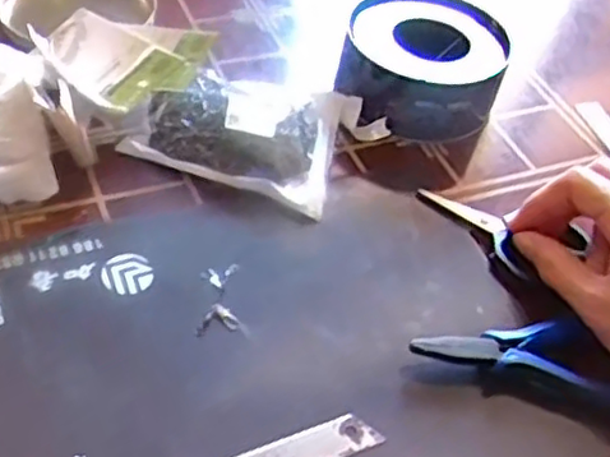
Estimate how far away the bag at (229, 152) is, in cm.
50.8
